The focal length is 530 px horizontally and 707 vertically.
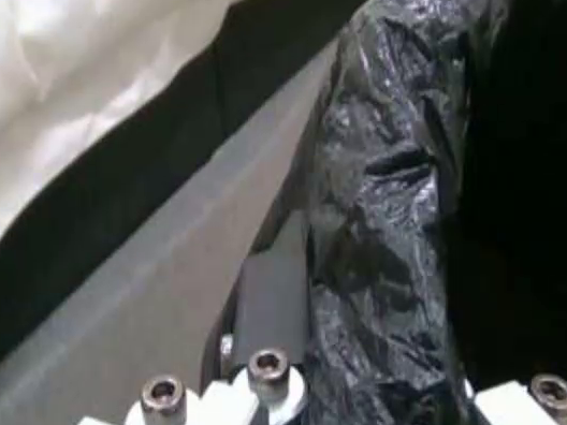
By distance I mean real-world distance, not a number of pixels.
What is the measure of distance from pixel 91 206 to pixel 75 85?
9.2 centimetres

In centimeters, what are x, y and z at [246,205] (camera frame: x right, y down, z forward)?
(-3.9, -0.5, 55.2)

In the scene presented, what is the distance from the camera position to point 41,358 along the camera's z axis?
0.356 meters

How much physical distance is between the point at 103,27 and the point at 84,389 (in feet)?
0.652

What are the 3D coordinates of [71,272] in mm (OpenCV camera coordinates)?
(-157, 33, 386)

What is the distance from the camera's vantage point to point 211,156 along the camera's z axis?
532 mm

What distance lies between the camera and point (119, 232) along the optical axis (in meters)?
0.427

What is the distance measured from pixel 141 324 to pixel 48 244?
9.7 centimetres

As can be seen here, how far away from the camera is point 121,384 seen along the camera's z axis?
424mm

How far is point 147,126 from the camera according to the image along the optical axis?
435 millimetres

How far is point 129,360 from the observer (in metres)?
0.426

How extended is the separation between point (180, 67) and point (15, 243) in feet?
0.543

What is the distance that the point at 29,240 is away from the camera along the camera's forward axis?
34.8 centimetres

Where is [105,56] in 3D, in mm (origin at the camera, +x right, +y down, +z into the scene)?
(-113, -74, 337)

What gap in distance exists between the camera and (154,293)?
438mm

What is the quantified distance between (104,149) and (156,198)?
74 mm

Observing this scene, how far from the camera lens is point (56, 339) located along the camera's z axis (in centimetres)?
36.7
